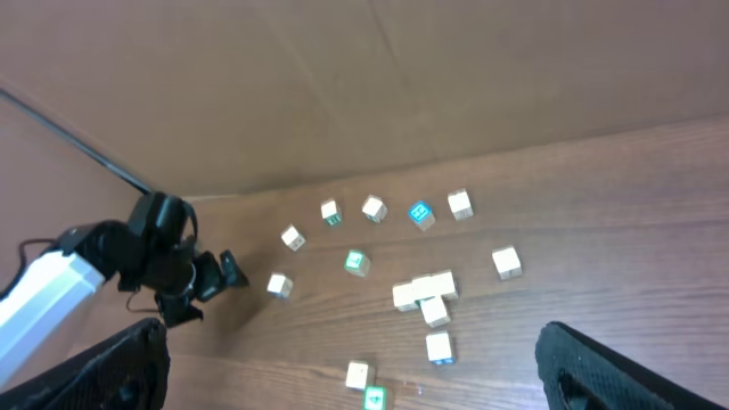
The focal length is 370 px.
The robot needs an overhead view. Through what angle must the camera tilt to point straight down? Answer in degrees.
Roughly 43°.
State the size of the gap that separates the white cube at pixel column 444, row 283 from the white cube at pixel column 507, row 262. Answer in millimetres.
Roughly 58 mm.
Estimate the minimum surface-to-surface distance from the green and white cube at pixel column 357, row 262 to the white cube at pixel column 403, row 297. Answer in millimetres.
Roughly 76 mm.
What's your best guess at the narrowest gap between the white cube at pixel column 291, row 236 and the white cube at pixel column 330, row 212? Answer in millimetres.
Roughly 55 mm.
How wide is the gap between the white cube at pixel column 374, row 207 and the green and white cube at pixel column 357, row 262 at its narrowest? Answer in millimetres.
Roughly 66 mm.
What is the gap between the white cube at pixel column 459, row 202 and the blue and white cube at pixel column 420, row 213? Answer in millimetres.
Roughly 30 mm.
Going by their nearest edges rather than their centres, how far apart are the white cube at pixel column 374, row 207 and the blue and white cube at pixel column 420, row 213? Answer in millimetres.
Roughly 59 mm.
